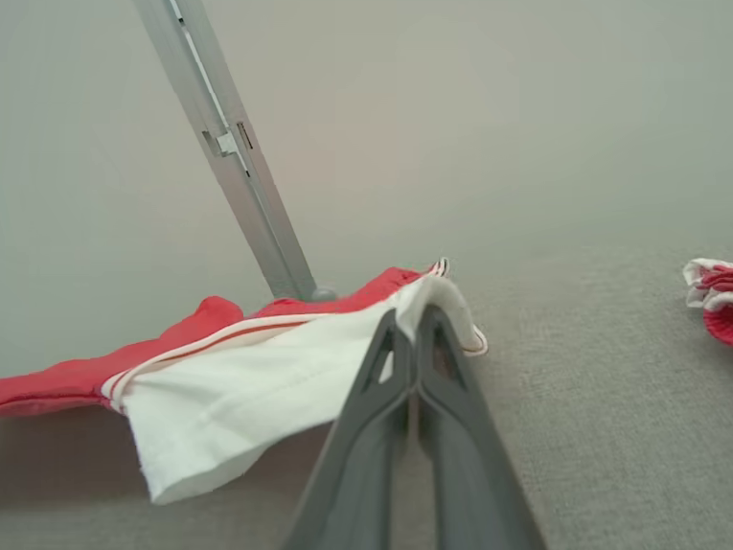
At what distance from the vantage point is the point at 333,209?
675mm

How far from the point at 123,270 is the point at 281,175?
0.309 metres

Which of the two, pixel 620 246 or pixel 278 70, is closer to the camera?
pixel 620 246

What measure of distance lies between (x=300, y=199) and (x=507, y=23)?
0.344 m

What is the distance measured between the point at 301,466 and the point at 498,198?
0.495m

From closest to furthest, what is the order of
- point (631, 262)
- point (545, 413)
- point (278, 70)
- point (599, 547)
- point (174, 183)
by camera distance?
point (599, 547) → point (545, 413) → point (631, 262) → point (278, 70) → point (174, 183)

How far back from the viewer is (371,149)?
62.8 centimetres

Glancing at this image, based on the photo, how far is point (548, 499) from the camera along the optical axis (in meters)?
0.186

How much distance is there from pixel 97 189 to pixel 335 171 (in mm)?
348

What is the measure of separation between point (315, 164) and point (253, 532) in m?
0.508

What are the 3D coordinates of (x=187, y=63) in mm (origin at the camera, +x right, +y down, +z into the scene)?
(-224, -265, 606)

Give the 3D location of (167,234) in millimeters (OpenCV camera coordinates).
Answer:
(-296, -60, 720)

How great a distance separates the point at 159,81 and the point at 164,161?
0.342 feet

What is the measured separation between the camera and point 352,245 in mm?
698

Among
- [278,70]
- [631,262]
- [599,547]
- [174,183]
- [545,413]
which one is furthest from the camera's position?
[174,183]

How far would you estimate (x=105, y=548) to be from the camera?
9.26 inches

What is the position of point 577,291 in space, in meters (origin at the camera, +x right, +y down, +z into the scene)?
(0.141, 0.011, 0.309)

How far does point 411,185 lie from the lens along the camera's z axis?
2.114ft

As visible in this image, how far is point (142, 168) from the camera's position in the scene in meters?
0.676

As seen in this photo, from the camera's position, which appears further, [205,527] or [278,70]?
[278,70]

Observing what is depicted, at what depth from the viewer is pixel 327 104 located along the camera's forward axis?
60.9 cm

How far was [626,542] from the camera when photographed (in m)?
0.162

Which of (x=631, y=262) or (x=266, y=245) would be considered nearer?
(x=631, y=262)
